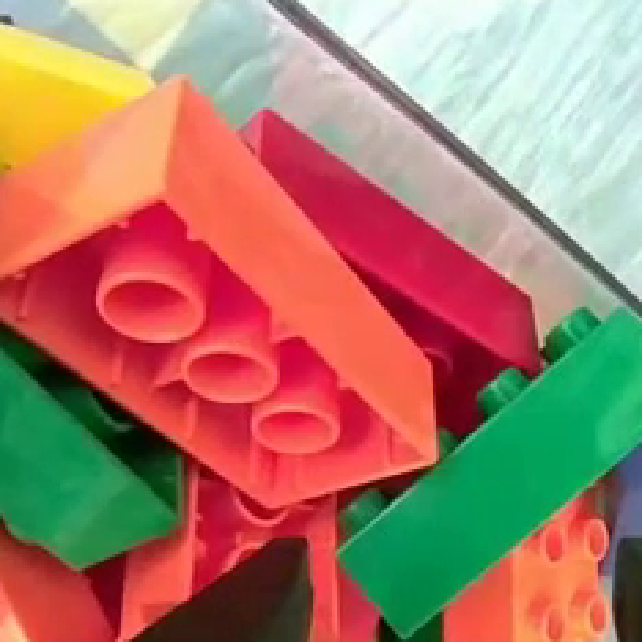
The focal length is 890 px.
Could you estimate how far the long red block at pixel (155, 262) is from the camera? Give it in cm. Estimated at 10.4 centimetres.
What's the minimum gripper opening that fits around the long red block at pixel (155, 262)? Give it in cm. Probably around 3.6 centimetres.
